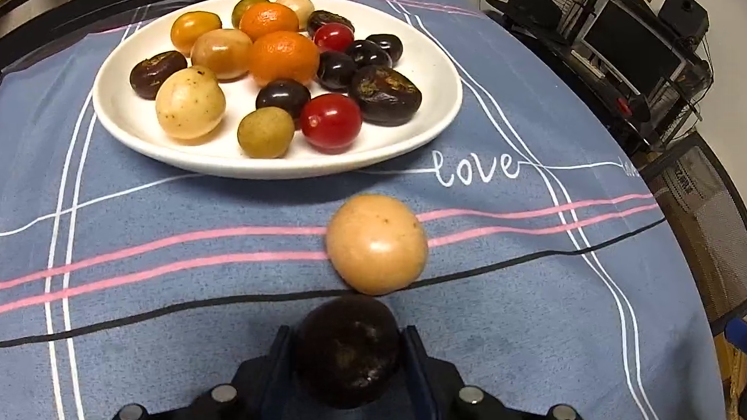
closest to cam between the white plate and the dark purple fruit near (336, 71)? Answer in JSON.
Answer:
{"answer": "white plate"}
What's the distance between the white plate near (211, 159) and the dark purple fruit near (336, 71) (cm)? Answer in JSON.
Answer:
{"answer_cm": 11.4}
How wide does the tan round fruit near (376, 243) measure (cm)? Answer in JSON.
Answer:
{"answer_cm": 4.0}
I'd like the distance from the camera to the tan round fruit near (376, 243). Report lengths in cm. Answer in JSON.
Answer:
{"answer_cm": 12.6}
